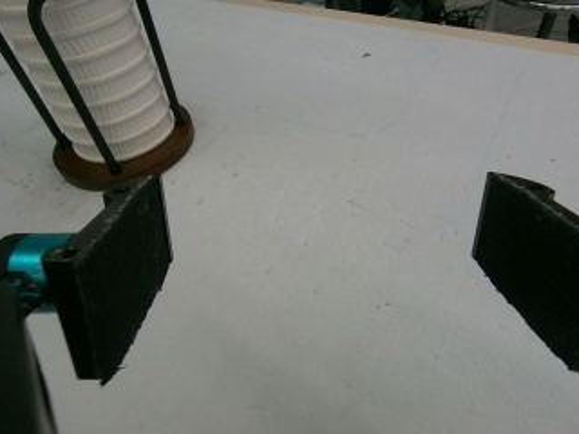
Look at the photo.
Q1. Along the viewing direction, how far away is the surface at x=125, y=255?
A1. 83 millimetres

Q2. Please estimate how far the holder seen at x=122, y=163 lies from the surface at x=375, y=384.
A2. 218 millimetres

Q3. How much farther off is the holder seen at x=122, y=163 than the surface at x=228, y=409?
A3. 106 millimetres

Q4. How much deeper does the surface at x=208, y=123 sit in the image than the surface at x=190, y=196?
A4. 60 millimetres

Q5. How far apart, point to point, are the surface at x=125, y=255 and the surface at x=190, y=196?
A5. 188 millimetres

